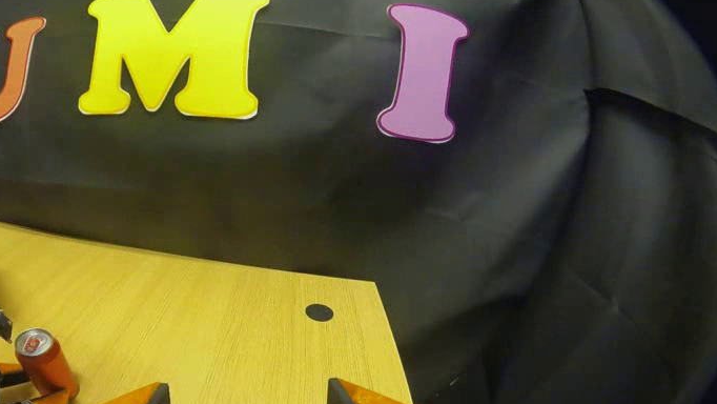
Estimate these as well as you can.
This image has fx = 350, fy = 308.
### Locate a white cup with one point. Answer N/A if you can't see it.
N/A

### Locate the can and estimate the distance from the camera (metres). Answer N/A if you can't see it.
x=45, y=362, 0.20 m

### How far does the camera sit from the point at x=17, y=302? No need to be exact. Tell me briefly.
0.33 m.

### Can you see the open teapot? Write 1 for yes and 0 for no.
0

